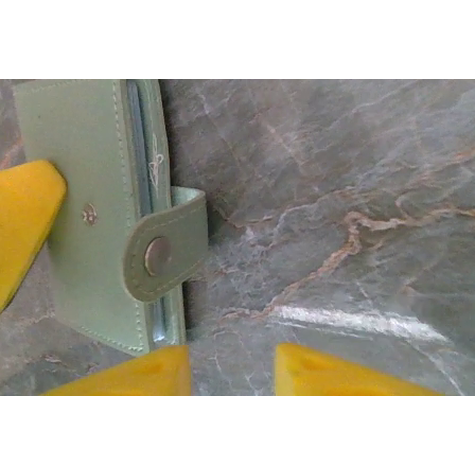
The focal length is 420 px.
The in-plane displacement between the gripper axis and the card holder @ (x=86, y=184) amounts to five centimetres to the left and one centimetre up.
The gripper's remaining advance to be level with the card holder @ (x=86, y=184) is seven centimetres.
